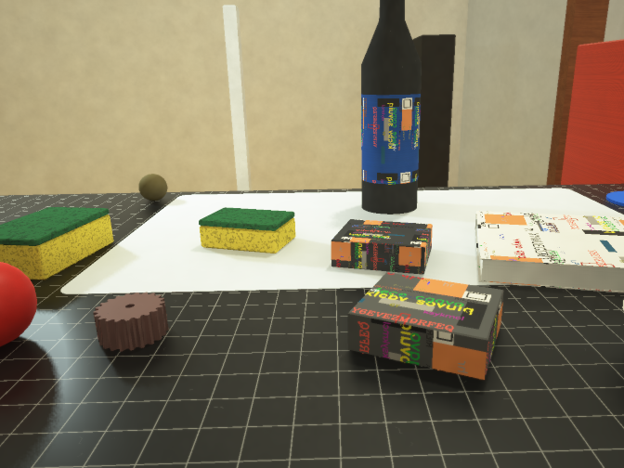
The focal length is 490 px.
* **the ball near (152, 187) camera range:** 727 millimeters
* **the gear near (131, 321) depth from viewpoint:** 335 millimeters
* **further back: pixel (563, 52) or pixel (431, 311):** pixel (563, 52)
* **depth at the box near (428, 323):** 297 millimeters
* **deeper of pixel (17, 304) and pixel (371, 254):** pixel (371, 254)
